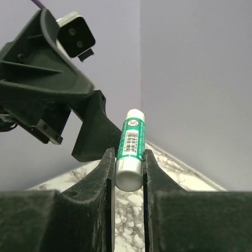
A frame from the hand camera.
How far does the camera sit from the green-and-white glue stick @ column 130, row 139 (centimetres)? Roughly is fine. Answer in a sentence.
Along the camera's viewing axis, the green-and-white glue stick @ column 130, row 139 is 15cm out.

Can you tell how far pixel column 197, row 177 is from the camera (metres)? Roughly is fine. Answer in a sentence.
Pixel column 197, row 177 sits 0.78m from the camera.

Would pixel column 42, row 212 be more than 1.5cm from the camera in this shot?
Yes

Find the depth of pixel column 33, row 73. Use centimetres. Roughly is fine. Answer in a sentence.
Pixel column 33, row 73 appears at a camera distance of 17cm.

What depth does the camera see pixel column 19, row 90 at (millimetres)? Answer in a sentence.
The camera is separated from pixel column 19, row 90 by 155mm.

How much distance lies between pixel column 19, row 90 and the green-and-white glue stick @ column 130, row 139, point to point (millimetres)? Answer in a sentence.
The 3D distance between pixel column 19, row 90 and the green-and-white glue stick @ column 130, row 139 comes to 88mm.

